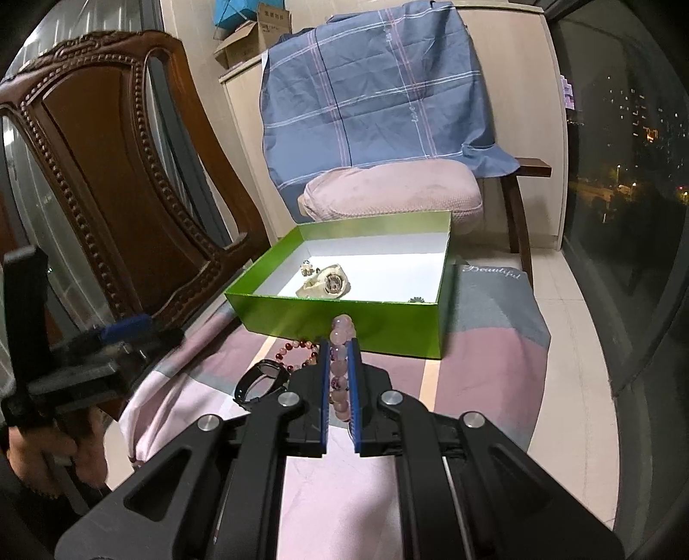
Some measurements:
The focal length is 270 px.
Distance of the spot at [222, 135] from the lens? Approx. 113.7 cm.
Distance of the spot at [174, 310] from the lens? Approx. 31.6 cm.
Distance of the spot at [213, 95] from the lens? Approx. 102.1 cm.
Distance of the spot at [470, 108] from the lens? Approx. 73.0 cm.
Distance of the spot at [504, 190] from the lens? Approx. 78.4 cm.
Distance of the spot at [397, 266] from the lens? Approx. 39.7 cm.
